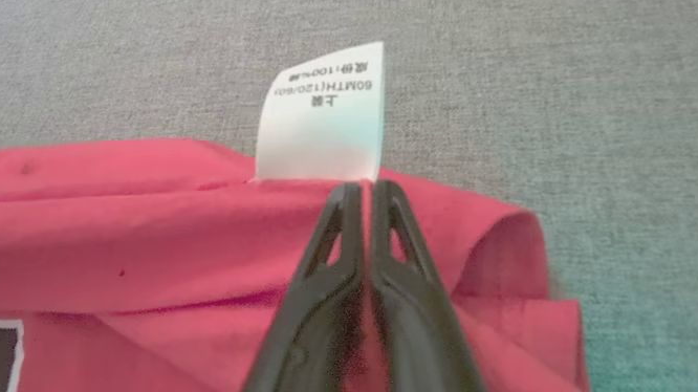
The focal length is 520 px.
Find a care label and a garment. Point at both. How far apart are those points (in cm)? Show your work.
Care label: at (320, 132), depth ≈ 10.9 cm
Garment: at (68, 284), depth ≈ 12.6 cm
Gap in the image plane ≈ 7.3 cm
Depth gap = 12.6 - 10.9 = 1.7 cm
Total distance = sqrt(gap in the image plane^2 + depth gap^2) = sqrt(7.3^2 + 1.7^2) = 7.5 cm
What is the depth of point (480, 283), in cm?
11.8
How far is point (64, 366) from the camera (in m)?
0.137
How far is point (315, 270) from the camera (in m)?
0.081
